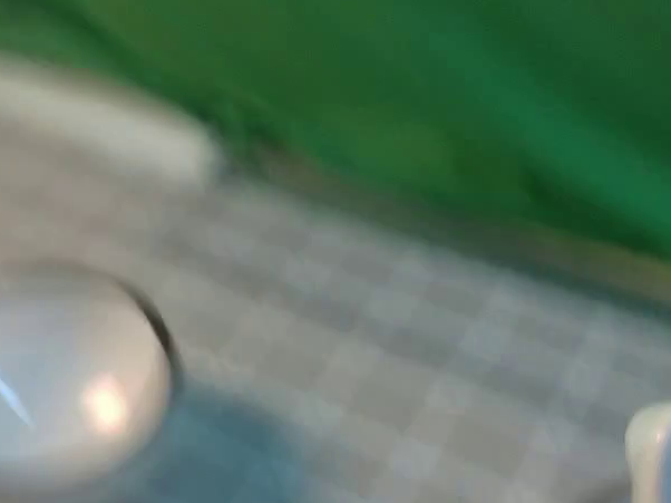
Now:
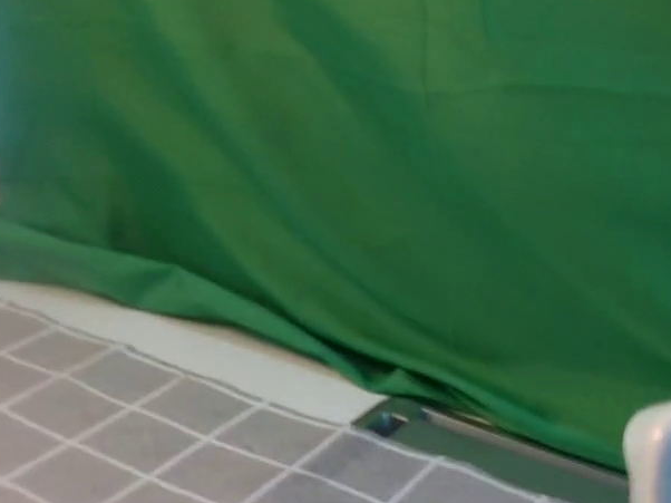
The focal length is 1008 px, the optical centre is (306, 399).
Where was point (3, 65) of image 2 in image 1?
out of view
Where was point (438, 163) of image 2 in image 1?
out of view
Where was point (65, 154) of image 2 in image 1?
out of view
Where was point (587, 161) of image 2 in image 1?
out of view
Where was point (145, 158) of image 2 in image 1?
out of view
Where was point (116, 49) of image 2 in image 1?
out of view
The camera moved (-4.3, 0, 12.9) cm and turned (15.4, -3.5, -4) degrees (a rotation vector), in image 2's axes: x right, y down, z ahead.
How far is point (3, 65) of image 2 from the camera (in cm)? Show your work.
In image 1: out of view, so can't triangulate
Estimated depth ~ 58.7 cm
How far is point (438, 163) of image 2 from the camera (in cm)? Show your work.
In image 1: out of view, so can't triangulate
Estimated depth ~ 43.7 cm
